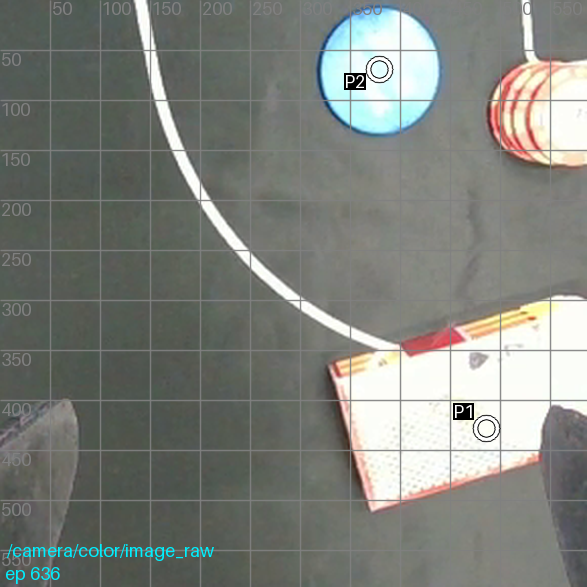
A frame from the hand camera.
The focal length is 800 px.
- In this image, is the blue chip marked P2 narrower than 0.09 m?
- yes
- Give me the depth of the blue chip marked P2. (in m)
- around 0.317 m
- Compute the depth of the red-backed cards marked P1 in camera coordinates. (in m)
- around 0.347 m
